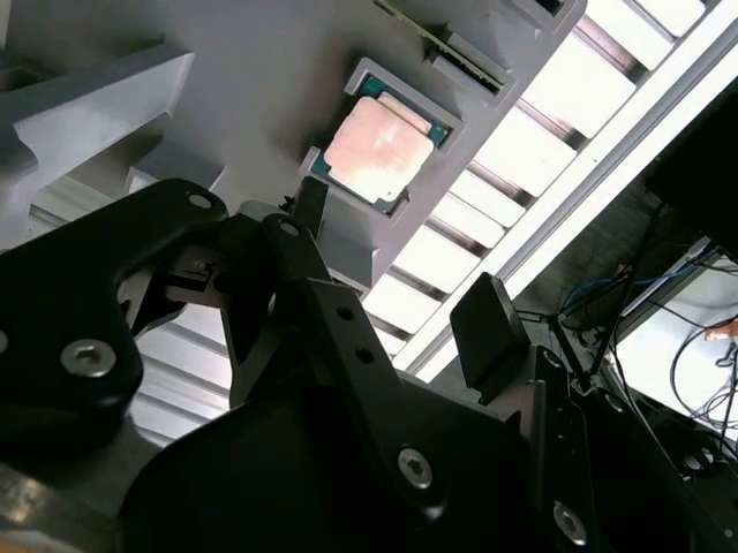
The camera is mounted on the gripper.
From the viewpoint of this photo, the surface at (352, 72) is 0.215 meters away.
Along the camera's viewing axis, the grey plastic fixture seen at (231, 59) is 0.213 meters out.
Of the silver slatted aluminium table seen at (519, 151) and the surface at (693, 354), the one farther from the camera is the surface at (693, 354).
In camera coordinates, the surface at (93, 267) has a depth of 0.074 meters.
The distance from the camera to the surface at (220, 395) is 0.349 meters.
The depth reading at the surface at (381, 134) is 0.216 meters.
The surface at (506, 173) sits 0.248 meters from the camera.
